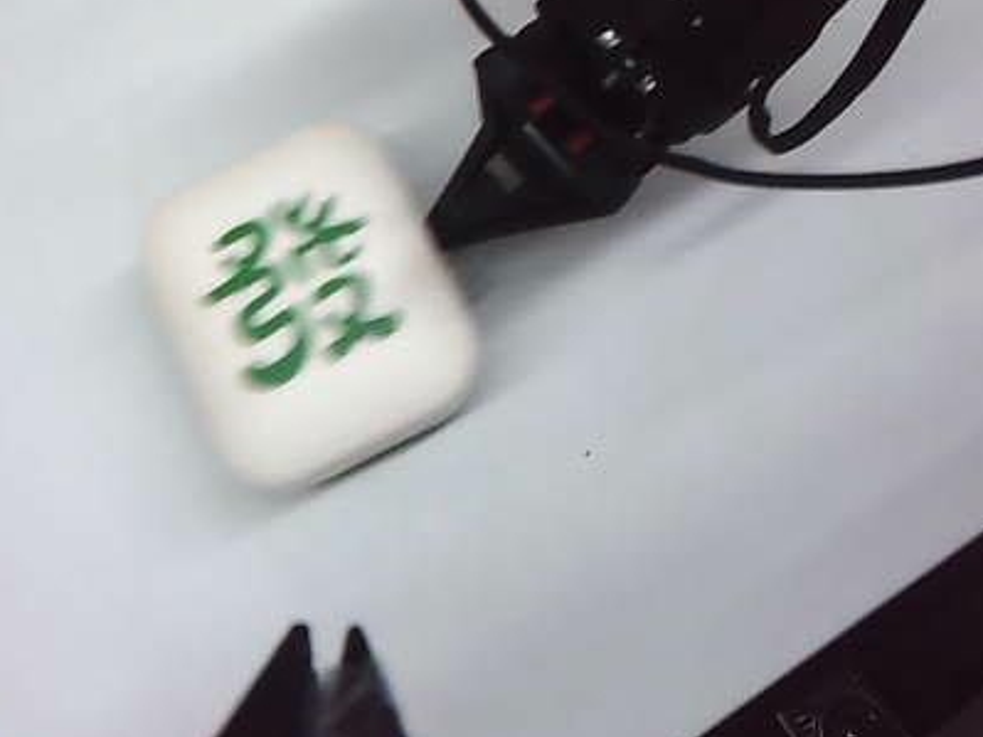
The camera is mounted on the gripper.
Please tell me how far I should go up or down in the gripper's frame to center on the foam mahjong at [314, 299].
105 millimetres down
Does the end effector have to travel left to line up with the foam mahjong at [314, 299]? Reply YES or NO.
YES
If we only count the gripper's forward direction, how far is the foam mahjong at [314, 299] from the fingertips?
approx. 217 millimetres
